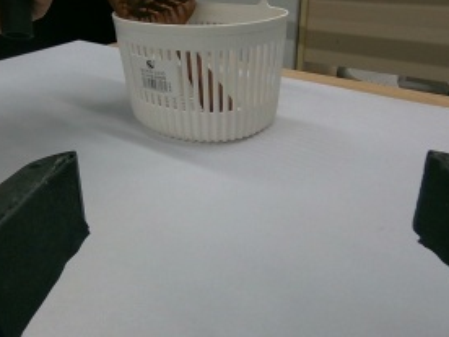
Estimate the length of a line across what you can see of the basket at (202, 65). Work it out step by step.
Physical size ≈ 15.5 cm
Edges: (130, 102), (285, 20)
Apparent size = √((285 − 130)² + (102 − 20)²) = 175 px
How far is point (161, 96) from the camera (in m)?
0.29
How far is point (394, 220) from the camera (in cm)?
21.8
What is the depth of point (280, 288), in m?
0.18
